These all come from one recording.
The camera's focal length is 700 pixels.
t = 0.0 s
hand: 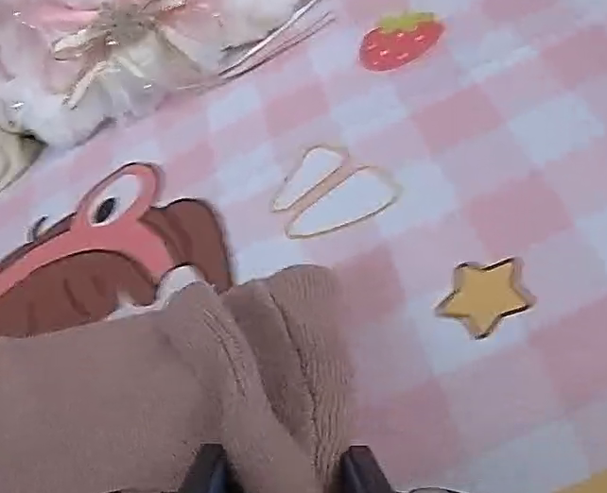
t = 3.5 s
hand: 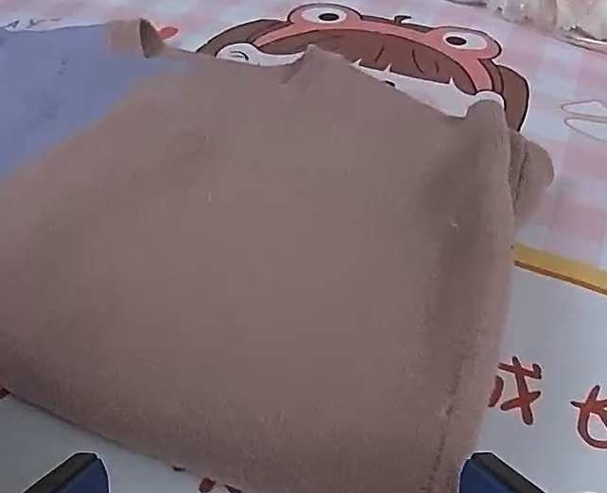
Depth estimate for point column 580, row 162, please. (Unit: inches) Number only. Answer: 13.2
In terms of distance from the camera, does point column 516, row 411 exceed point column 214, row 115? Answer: no
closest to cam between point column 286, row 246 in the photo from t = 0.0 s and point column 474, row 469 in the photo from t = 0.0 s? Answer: point column 474, row 469 in the photo from t = 0.0 s
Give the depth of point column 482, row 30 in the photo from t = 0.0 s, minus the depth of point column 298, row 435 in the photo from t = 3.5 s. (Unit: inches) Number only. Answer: 2.9
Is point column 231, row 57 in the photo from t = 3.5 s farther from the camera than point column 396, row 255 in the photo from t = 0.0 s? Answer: yes
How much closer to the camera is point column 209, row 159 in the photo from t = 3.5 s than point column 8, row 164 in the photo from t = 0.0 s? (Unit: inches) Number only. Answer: 3.1
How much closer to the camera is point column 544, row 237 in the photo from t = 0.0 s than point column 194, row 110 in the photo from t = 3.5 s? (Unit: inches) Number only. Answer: 4.8
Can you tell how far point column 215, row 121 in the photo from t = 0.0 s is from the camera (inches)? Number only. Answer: 11.9
